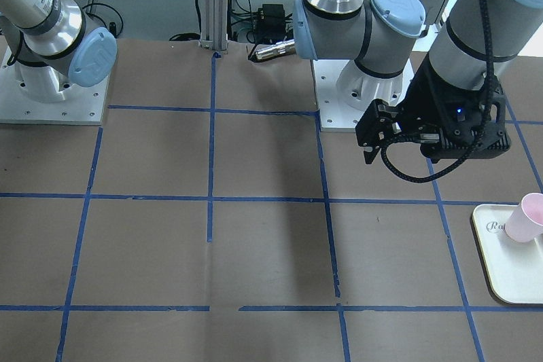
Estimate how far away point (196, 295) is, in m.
0.86
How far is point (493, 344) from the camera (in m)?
0.84
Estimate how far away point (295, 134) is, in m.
1.07
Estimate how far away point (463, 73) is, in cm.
45.2
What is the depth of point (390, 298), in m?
0.88
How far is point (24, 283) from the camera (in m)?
0.86
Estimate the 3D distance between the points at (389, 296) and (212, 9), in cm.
76.0
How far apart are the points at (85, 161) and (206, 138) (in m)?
0.26
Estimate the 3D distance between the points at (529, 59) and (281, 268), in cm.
90.7
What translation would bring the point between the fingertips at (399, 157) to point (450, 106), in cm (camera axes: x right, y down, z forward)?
-0.1, -2.4, -16.2
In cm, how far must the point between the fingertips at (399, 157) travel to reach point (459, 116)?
16.5
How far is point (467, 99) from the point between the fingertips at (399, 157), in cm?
17.3
